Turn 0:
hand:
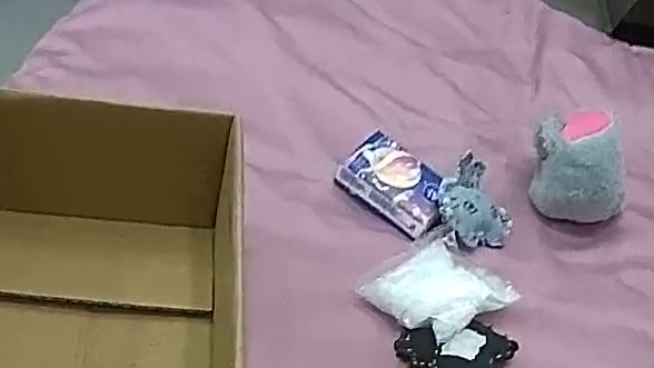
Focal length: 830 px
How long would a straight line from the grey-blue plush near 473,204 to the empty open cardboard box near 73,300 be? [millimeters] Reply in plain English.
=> As the crow flies, the grey-blue plush near 473,204 to the empty open cardboard box near 73,300 is 269 mm.
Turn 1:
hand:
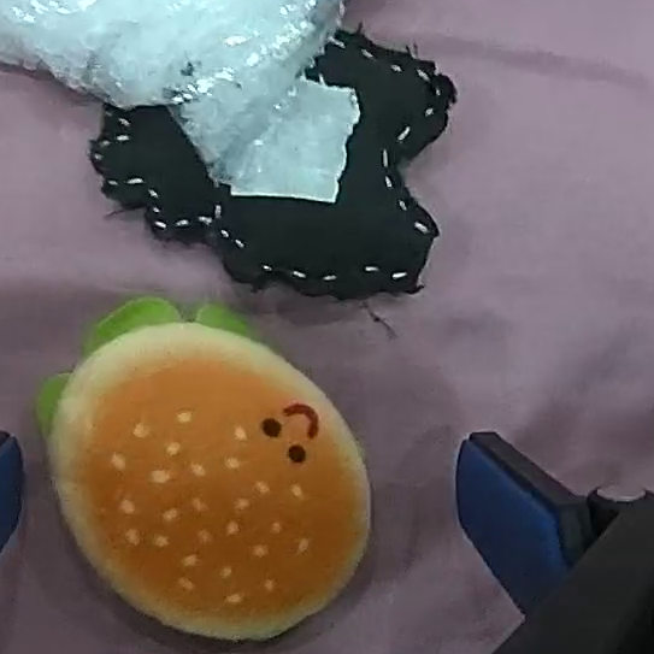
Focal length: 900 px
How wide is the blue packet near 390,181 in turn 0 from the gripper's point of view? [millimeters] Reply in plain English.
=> For the blue packet near 390,181 in turn 0, the width is 72 mm.
